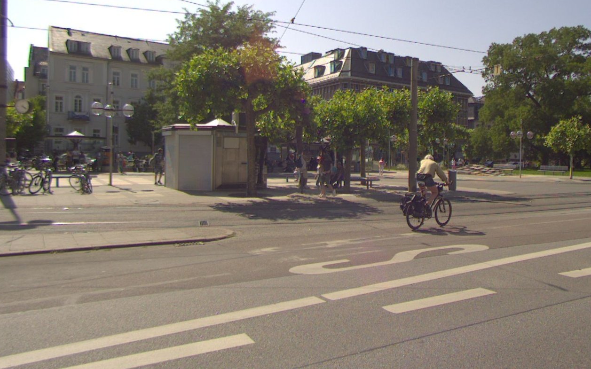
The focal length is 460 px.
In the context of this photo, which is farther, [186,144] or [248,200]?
[186,144]

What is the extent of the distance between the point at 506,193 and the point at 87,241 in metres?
18.1

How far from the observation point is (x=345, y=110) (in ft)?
67.8

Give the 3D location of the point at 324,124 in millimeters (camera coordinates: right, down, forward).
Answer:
(1348, -2685, 21360)

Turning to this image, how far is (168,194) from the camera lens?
18.6 meters

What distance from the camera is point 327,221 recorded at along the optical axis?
12.4 metres

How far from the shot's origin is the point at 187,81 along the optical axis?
17.4 meters

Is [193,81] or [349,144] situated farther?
[349,144]

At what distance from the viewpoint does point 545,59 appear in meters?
65.0

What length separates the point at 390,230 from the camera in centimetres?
1026

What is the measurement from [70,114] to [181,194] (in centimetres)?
5061

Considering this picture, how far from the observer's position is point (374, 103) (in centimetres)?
2036

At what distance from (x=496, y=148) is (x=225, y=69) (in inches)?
2317

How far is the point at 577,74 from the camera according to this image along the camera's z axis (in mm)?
56795

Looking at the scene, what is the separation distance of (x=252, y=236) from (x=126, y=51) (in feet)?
212

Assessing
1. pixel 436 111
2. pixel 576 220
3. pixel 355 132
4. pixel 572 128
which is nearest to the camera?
pixel 576 220

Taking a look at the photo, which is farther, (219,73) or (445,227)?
(219,73)

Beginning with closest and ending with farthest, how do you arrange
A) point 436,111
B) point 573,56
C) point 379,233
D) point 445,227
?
point 379,233 < point 445,227 < point 436,111 < point 573,56

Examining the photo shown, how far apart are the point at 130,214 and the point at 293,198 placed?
20.1 ft

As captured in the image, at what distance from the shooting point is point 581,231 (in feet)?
32.3

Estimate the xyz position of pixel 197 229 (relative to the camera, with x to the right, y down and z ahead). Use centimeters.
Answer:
(-228, 99, 1113)

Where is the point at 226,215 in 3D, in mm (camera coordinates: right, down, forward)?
(-1958, 825, 13648)

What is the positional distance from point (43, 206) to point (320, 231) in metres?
10.0
